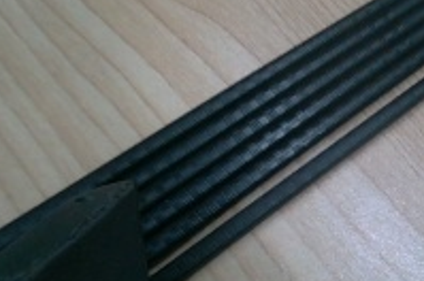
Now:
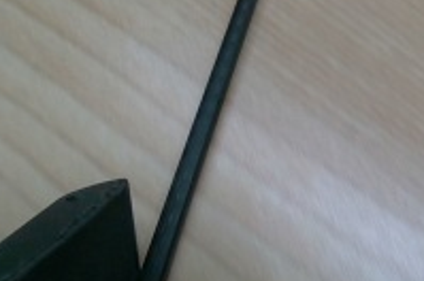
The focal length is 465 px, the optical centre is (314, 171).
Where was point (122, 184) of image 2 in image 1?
on the gripper
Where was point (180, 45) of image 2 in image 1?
out of view
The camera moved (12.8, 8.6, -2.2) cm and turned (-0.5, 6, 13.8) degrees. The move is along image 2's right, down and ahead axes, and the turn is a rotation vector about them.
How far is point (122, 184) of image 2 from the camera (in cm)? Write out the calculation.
In image 1: it moves with the camera, so can't triangulate
Estimated depth ~ 8.1 cm
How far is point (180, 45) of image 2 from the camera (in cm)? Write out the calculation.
In image 1: out of view, so can't triangulate
Estimated depth ~ 11.8 cm
